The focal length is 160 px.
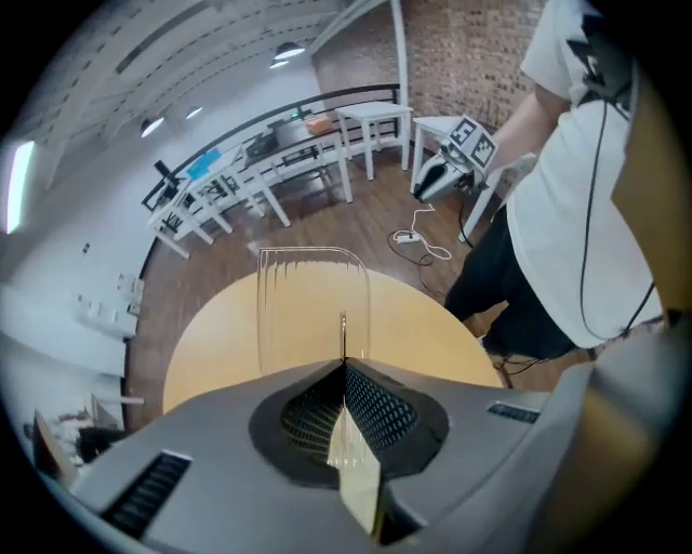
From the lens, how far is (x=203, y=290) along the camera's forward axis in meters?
1.486

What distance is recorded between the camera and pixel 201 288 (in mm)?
1512

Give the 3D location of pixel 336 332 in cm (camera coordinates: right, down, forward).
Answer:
(-2.1, 12.4, 32.6)

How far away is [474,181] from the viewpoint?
0.251 meters

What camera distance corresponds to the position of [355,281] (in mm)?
385

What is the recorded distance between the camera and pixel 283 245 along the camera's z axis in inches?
61.12

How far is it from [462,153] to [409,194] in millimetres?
1574

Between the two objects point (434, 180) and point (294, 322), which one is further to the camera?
point (294, 322)

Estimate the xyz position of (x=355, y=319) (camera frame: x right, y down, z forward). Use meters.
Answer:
(0.018, 0.098, 0.335)

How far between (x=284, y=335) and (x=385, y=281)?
259 mm

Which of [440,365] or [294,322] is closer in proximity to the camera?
[440,365]

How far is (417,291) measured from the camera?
13.45 inches

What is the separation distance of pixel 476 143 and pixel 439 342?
0.374 metres

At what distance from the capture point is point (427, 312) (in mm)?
314

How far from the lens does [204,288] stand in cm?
149.9

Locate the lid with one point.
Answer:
(313,298)

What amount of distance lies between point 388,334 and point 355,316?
7.9 cm
